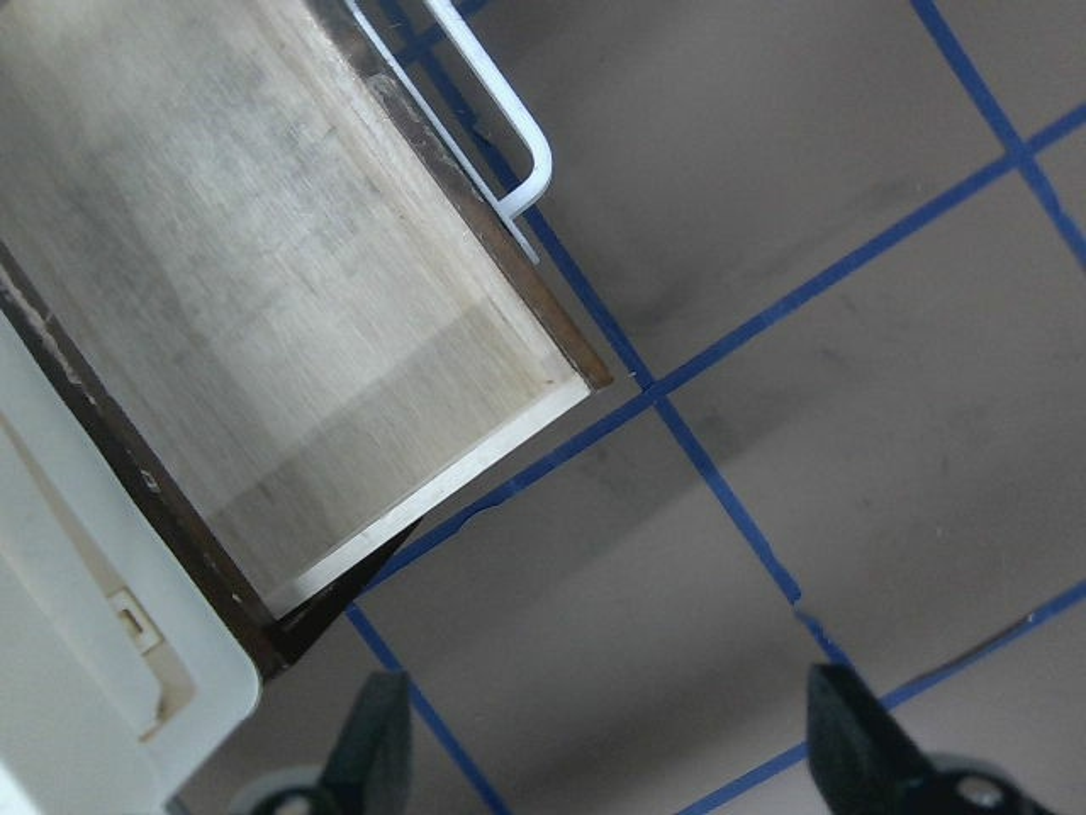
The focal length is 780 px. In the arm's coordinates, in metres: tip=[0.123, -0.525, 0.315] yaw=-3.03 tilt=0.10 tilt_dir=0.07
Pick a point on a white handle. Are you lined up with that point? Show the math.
White handle: at (499, 84)
Where the gripper would land: (621, 457)
Offset right in the image ~ -0.043 m
Offset up in the image ~ 0.171 m
Image right, in the arm's axes = (cos(yaw), sin(yaw)) = (cos(-3.03), sin(-3.03)) = (-0.994, -0.111)
Image up, in the arm's axes = (-sin(yaw), cos(yaw)) = (0.111, -0.994)
Move = offset right * image right + offset up * image up = -0.043 * (-0.994, -0.111) + 0.171 * (0.111, -0.994) = (0.062, -0.165) m
New position = tip + move = (0.123, -0.525) + (0.062, -0.165) = (0.185, -0.690) m
Length of the move = sqrt(0.062**2 + (-0.165)**2) = 0.176 m
Lined up (within 0.02 m)? 0.176 >= 0.02, so no
